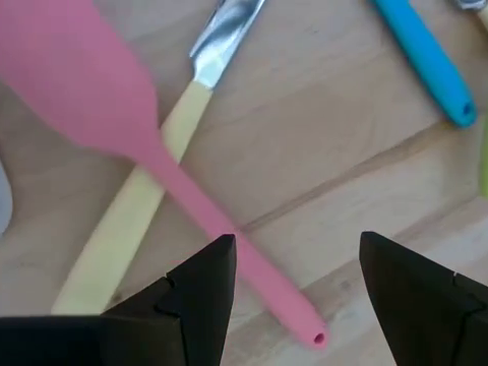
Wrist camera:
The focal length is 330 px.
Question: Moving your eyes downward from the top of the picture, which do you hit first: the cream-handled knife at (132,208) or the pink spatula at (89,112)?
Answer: The pink spatula

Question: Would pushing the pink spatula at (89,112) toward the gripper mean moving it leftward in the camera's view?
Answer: No

